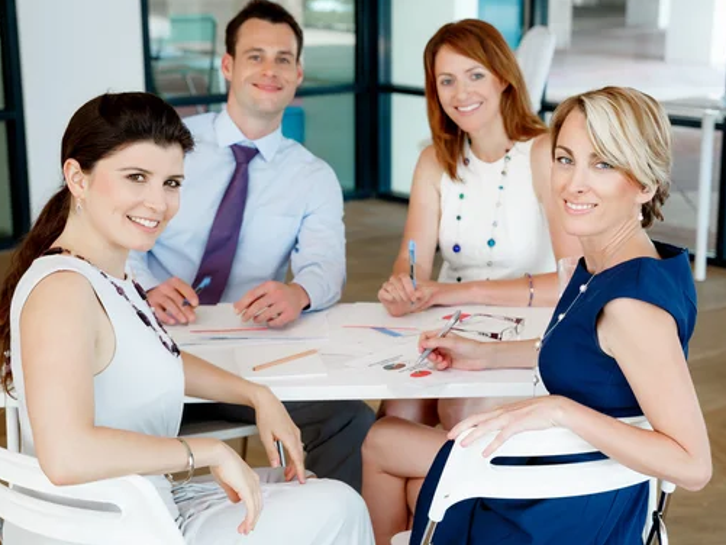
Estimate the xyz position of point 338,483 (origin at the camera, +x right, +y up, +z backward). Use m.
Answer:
(-0.04, -0.36, -2.08)

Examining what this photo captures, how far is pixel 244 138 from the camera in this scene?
10.6 feet

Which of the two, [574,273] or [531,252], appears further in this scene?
[531,252]

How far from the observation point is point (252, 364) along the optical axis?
2445 millimetres

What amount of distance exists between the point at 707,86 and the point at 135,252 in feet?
14.1

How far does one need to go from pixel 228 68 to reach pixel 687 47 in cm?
397

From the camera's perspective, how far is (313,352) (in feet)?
8.23

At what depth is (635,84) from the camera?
22.8ft

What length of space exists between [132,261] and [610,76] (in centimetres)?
464

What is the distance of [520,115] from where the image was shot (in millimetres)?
3293

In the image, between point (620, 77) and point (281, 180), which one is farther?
point (620, 77)

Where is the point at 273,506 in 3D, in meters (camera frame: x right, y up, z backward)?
(-0.15, -0.39, -2.02)

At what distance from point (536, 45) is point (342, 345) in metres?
4.10

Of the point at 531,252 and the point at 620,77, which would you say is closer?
the point at 531,252

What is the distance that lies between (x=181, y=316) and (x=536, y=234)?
106 cm

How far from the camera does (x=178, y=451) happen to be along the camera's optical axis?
188 centimetres

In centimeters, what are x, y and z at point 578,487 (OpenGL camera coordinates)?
(33, -33, -184)

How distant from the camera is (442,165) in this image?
3329 millimetres

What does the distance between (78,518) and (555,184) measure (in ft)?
3.19

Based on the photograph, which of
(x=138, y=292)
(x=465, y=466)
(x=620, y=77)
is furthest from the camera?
(x=620, y=77)

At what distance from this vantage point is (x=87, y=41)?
679 centimetres

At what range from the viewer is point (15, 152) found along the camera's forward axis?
6804 millimetres

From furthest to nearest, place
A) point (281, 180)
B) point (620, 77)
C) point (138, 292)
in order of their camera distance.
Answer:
point (620, 77) → point (281, 180) → point (138, 292)
